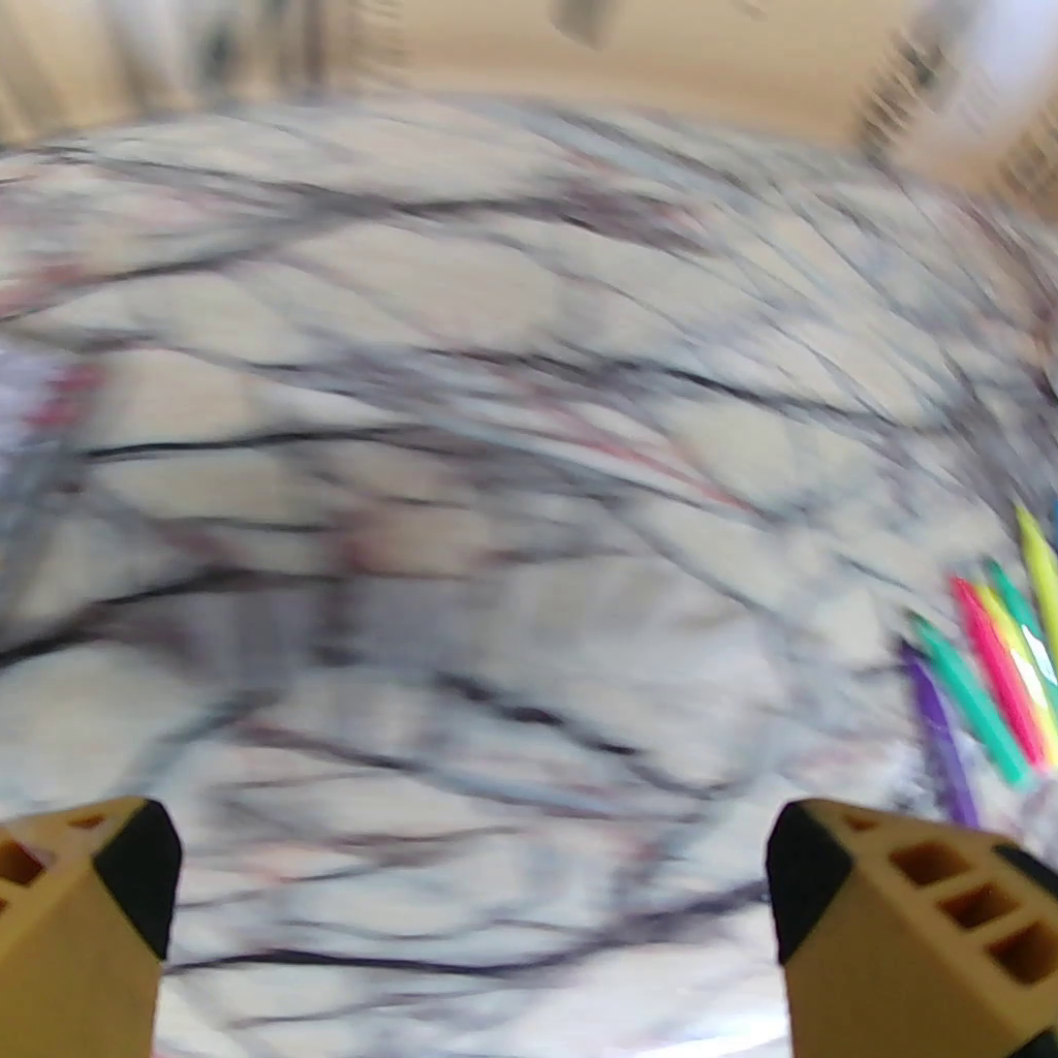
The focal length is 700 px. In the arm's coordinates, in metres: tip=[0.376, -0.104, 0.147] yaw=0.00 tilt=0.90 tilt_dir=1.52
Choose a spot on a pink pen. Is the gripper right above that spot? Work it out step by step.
Pink pen: pixel (1012, 695)
Spot straight below the gripper: (415, 811)
Offset right in the picture ≈ 0.283 m
Offset up in the picture ≈ 0.015 m
Picture right, in the arm's axes = (cos(yaw), sin(yaw)) = (cos(0.00), sin(0.00)) = (1.000, 0.000)
Picture up, in the arm's axes = (-sin(yaw), cos(yaw)) = (0.000, 1.000)
Move = offset right * picture right + offset up * picture up = 0.283 * (1.000, 0.000) + 0.015 * (0.000, 1.000) = (0.283, 0.015) m
Goal = tip + move = (0.376, -0.104) + (0.283, 0.015) = (0.659, -0.089) m
Distance to move = sqrt(0.283^2 + 0.015^2) = 0.283 m
Lined up (within 0.02 m)? 0.283 >= 0.02, so no
